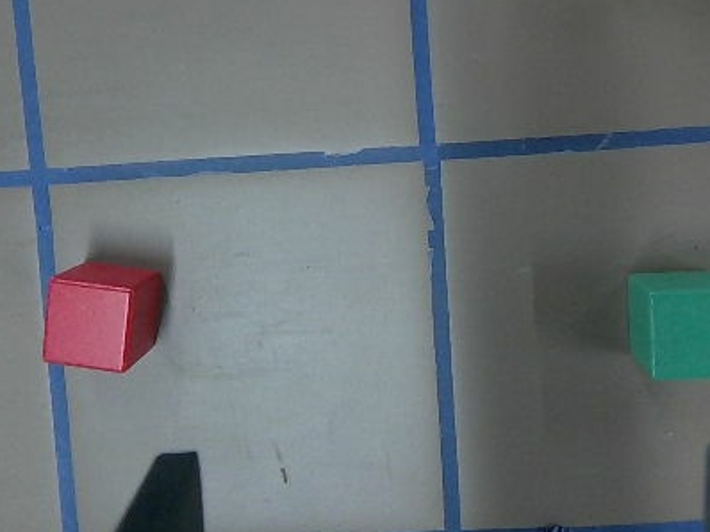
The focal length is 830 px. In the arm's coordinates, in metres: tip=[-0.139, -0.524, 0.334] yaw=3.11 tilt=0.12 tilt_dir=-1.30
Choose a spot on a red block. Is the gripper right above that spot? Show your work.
Red block: pixel (102, 307)
Going straight down, the gripper lands at: (429, 264)
Gap right in the image ~ -0.183 m
Gap up in the image ~ -0.016 m
Image right, in the arm's axes = (cos(yaw), sin(yaw)) = (cos(3.11), sin(3.11)) = (-1.000, 0.032)
Image up, in the arm's axes = (-sin(yaw), cos(yaw)) = (-0.032, -1.000)
Move = gap right * image right + gap up * image up = -0.183 * (-1.000, 0.032) + (-0.016) * (-0.032, -1.000) = (0.184, 0.010) m
New position = tip + move = (-0.139, -0.524) + (0.184, 0.010) = (0.045, -0.514) m
Length of the move = sqrt(0.184**2 + 0.010**2) = 0.184 m
Lined up (within 0.02 m)? 0.184 >= 0.02, so no
